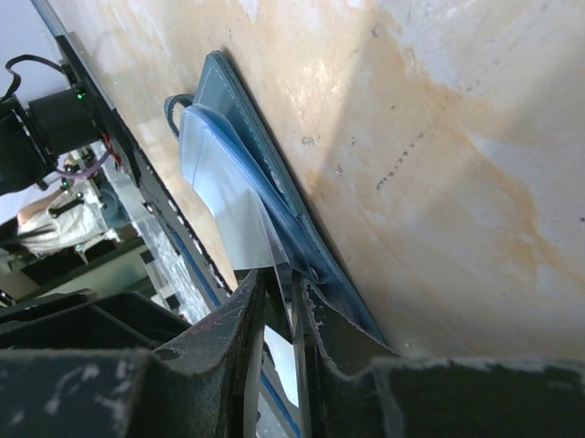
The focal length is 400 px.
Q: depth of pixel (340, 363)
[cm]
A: Approx. 6.8 cm.
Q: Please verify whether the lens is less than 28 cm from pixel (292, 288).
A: Yes.
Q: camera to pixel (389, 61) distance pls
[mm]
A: Approx. 70 mm.
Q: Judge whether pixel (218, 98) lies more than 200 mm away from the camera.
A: No.
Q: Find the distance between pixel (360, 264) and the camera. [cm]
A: Approx. 11.4 cm.
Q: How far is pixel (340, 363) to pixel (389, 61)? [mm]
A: Approx. 54 mm.
